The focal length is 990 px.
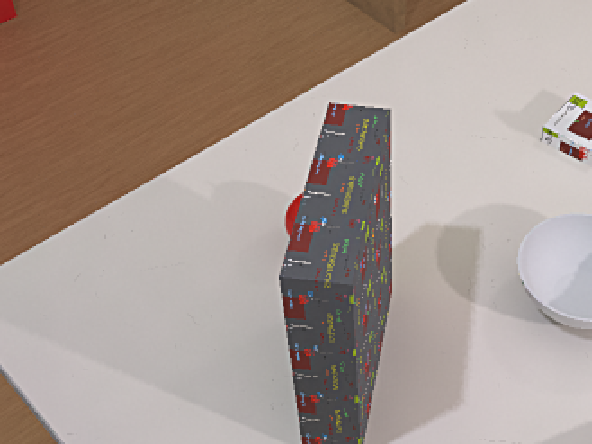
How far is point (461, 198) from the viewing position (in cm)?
115.9

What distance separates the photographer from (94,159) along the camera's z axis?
2.236m

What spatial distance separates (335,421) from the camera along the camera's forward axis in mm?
906

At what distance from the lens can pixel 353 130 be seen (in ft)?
2.818

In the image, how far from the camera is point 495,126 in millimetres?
1236

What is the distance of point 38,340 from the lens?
107.3 cm

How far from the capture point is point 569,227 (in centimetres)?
106.6

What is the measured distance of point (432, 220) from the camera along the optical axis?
1140 millimetres
